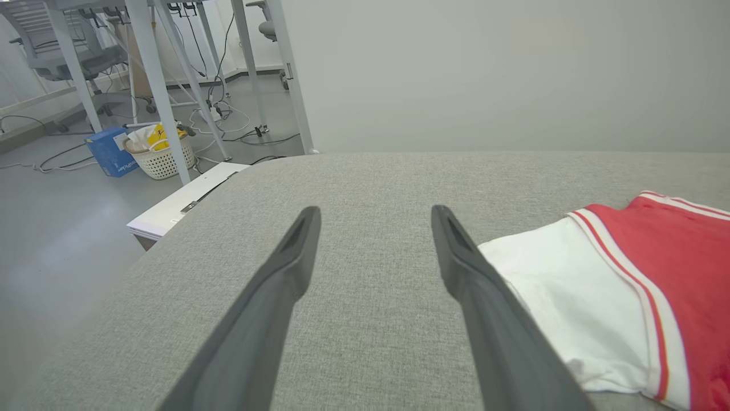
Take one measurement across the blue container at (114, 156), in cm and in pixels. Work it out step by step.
Real size ≈ 21.7 cm
Endpoints: (103, 130), (123, 174)
Size in pixels = √((123 − 103)² + (174 − 130)²) = 48 px
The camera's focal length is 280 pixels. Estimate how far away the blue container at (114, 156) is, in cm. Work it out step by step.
Distance from the camera = focal length × real size ÷ size in pixels = 280 × 21.7 ÷ 48 = 126.6 cm
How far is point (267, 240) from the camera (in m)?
0.28
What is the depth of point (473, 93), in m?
0.57
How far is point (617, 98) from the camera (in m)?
0.51
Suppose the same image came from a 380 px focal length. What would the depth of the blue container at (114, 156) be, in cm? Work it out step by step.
Distance from the camera = focal length × real size ÷ size in pixels = 380 × 21.7 ÷ 48 = 171.8 cm
